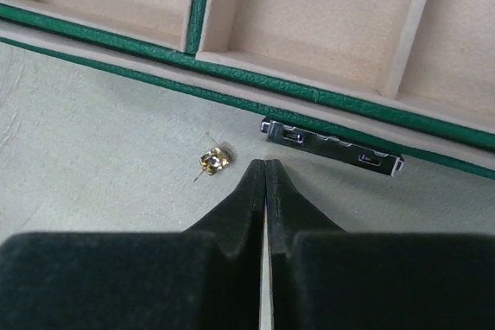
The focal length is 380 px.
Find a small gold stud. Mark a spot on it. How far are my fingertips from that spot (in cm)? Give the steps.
Where the fingertips would meet: pixel (265, 167), depth ≈ 15.0 cm
Small gold stud: pixel (214, 162), depth ≈ 16.0 cm
Ahead = object depth - fingertip depth = 16.0 - 15.0 = 1.0 cm
Right of the fingertips ≈ -2.2 cm
Down from the fingertips ≈ -0.1 cm
Total distance = sqrt(ahead^2 + right^2 + down^2) = sqrt(1.0^2 + (-2.2)^2 + (-0.1)^2) = 2.4 cm
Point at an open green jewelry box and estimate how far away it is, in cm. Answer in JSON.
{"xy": [302, 92], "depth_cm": 8.7}
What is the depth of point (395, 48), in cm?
8.6
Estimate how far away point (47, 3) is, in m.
0.115
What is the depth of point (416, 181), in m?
0.146
